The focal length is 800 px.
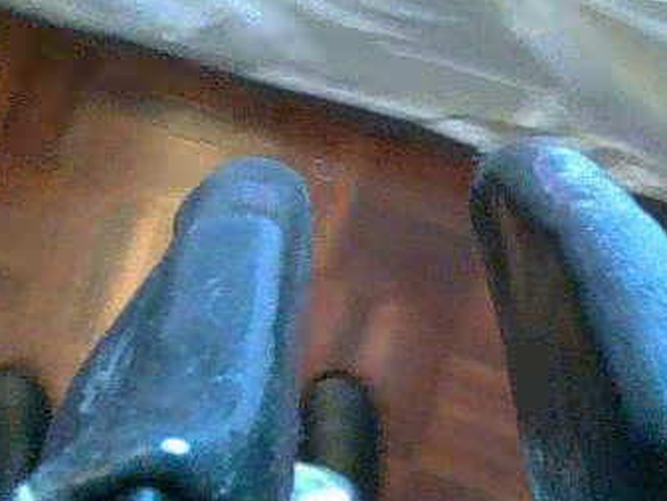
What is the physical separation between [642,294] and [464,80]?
0.374 metres

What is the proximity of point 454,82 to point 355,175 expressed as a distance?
0.912 feet

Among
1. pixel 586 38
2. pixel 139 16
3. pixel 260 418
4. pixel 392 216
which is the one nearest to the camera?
pixel 260 418

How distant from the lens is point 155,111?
2.378ft

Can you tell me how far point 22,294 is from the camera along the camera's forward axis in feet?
2.444

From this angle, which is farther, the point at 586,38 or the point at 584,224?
the point at 586,38

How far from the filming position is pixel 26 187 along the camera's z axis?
2.443ft

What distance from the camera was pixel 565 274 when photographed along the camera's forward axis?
0.226 ft

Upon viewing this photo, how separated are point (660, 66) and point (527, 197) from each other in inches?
11.70

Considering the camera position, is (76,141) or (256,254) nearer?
(256,254)

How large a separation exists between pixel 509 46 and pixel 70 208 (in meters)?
0.494

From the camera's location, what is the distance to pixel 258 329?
0.210 feet

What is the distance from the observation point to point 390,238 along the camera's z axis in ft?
2.297

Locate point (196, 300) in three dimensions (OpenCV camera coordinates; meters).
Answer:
(-0.011, 0.004, 0.065)

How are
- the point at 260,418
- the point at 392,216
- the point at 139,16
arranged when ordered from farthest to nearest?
1. the point at 392,216
2. the point at 139,16
3. the point at 260,418

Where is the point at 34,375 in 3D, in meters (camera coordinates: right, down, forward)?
(-0.268, 0.112, 0.731)

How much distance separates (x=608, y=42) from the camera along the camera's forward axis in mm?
335

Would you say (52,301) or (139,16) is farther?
(52,301)

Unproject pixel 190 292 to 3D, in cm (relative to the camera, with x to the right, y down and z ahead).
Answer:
(-1.2, 0.3, 6.6)

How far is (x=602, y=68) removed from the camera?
0.355m

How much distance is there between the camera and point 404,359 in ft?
2.301

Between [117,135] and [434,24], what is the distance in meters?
0.429
